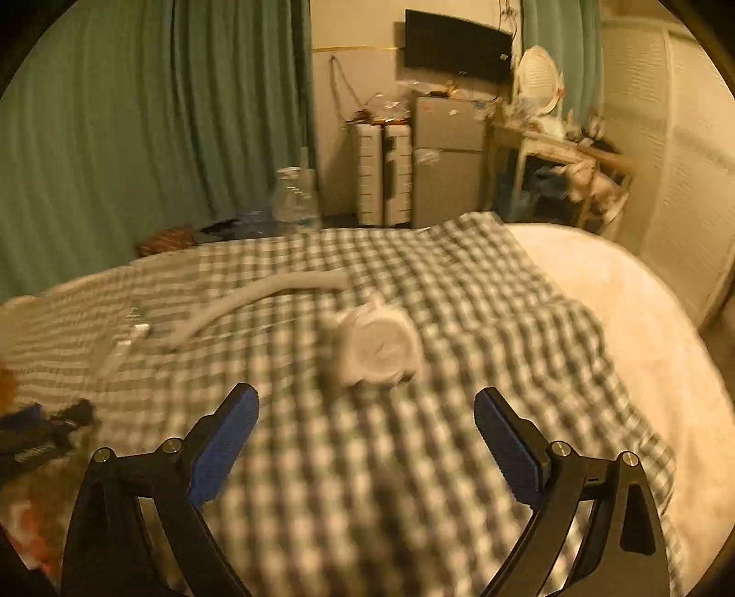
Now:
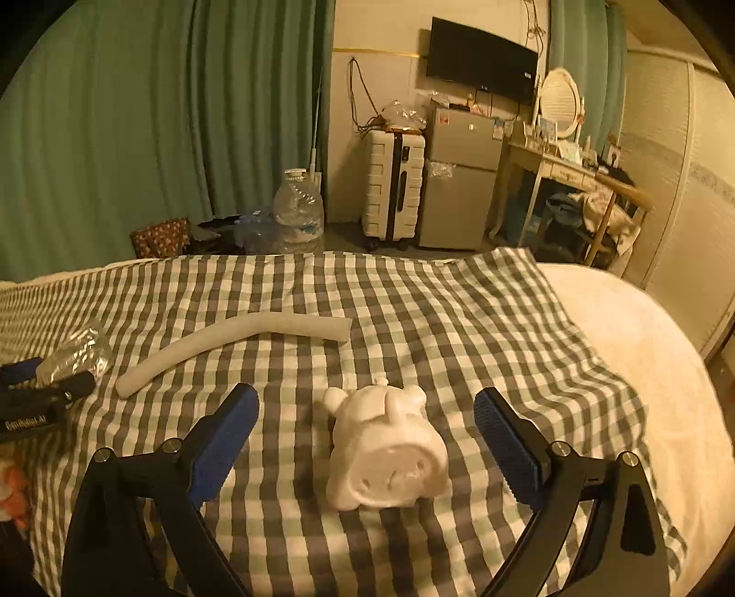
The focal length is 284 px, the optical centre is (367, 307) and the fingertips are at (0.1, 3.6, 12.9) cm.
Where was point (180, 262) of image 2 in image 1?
[205, 248]
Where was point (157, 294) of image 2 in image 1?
[190, 274]
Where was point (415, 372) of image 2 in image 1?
[402, 302]
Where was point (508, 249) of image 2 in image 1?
[475, 214]
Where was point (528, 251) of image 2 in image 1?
[494, 214]
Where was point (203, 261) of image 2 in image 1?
[226, 245]
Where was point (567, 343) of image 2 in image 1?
[527, 280]
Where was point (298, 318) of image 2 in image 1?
[309, 275]
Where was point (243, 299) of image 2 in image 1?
[262, 269]
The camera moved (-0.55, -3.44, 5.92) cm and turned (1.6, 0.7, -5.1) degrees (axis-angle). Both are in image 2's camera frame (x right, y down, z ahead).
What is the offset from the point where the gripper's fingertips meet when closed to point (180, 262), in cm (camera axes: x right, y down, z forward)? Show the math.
Same point in image 1: (205, 248)
Lens distortion: too large to triangulate
Estimated depth ≈ 22.4 cm
Right of the camera ≈ -17.8 cm
Down from the camera ≈ -4.3 cm
Offset = (right, down, depth) - fingertips = (-17.8, -4.3, 22.4) - (0.1, 3.6, 12.9) = (-17.9, -7.9, 9.5) cm
Would closing now pinch that exact spot? no
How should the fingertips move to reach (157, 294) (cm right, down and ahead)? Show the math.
Same point in image 1: (190, 274)
Lens distortion: too large to triangulate
Estimated depth ≈ 20.4 cm
Right of the camera ≈ -19.0 cm
Down from the camera ≈ -1.2 cm
Offset = (right, down, depth) - fingertips = (-19.0, -1.2, 20.4) - (0.1, 3.6, 12.9) = (-19.1, -4.8, 7.5) cm
Would closing now pinch that exact spot? no
